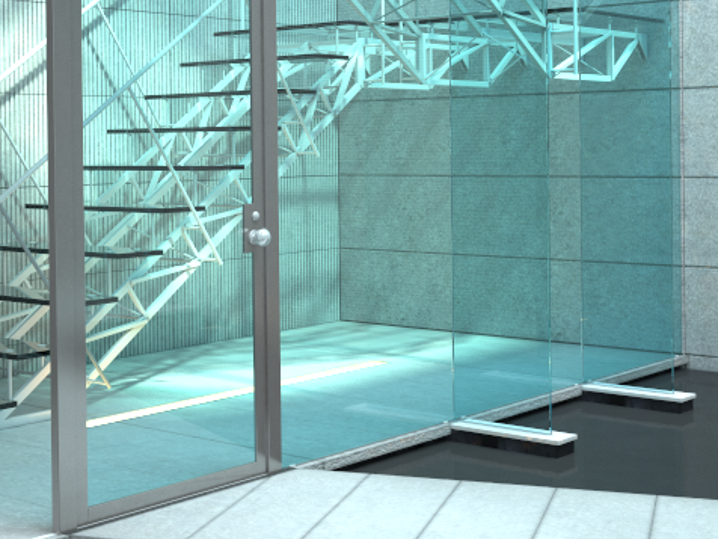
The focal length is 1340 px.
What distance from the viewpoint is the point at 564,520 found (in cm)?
358

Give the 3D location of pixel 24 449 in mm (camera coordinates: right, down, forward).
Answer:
(-1084, 584, 4320)

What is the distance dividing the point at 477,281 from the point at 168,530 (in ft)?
5.51

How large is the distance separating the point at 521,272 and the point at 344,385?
75 cm

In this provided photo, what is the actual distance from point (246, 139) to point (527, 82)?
3.70ft

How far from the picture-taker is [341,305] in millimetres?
4271

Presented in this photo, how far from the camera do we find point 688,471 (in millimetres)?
4366

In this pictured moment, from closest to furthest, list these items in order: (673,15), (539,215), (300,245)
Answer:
1. (300,245)
2. (539,215)
3. (673,15)

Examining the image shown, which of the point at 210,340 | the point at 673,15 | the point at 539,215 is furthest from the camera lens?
the point at 673,15

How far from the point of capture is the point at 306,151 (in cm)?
410

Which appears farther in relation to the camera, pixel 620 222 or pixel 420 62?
pixel 620 222

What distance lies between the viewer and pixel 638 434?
4.91 metres

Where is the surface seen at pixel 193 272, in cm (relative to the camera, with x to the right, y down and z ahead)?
(-46, 1, 373)

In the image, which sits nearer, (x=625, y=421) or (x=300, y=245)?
(x=300, y=245)

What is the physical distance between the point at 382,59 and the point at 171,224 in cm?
110

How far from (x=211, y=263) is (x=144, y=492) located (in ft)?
2.16

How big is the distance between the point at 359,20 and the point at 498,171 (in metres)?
0.74

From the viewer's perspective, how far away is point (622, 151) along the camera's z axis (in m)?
5.37

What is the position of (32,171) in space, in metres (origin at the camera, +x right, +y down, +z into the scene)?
(-1.12, -0.33, 4.50)

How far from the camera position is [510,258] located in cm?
462

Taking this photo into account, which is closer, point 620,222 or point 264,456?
point 264,456

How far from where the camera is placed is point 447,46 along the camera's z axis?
4683 millimetres

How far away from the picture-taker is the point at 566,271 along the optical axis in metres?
5.42
